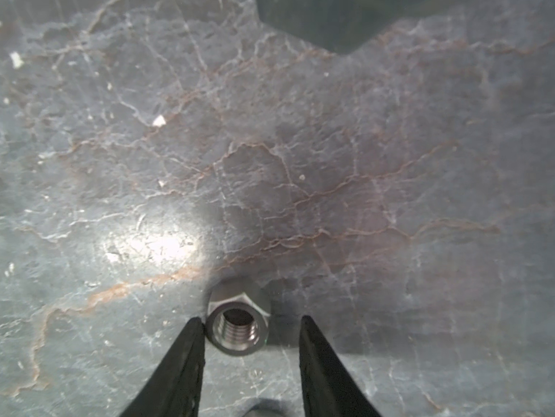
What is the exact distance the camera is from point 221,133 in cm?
8.3

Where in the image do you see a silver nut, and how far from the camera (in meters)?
[236, 330], 0.102 meters

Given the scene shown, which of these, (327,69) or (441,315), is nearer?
(327,69)

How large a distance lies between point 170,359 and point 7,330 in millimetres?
99

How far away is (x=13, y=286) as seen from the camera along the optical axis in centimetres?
9.6

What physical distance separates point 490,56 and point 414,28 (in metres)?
0.025

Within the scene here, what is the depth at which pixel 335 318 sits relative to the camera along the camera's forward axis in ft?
0.347

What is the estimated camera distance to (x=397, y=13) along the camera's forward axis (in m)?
0.076

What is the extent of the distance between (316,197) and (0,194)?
0.124 m

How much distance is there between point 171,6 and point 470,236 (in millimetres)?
127

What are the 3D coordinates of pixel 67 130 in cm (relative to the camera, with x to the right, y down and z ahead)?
(-7.7, -2.7, 8.0)

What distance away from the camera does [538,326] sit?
0.110 m

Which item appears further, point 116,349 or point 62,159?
point 116,349

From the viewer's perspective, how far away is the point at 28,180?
8.4 cm

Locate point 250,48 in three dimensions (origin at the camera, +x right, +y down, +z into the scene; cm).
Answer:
(-0.9, -4.9, 7.6)

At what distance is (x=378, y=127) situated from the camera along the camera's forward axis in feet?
0.279

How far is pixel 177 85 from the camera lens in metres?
0.078
